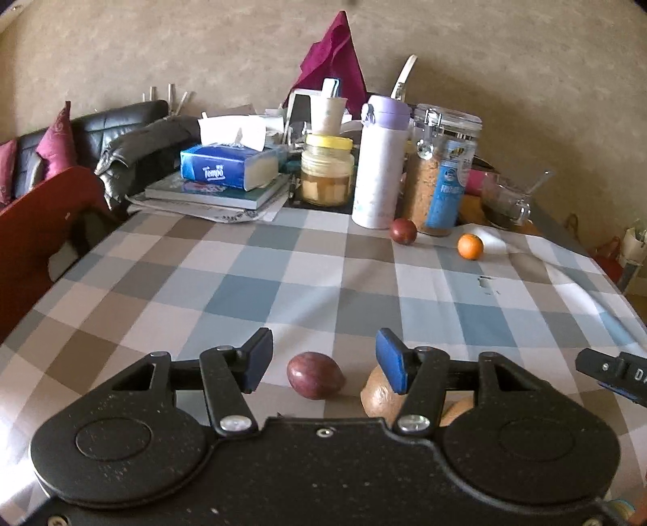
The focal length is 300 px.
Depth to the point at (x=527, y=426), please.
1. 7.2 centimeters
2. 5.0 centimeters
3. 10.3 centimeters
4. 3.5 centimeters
2. 5.0 centimeters
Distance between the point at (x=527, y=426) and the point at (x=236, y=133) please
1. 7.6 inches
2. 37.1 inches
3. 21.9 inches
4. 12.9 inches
3. 21.9 inches
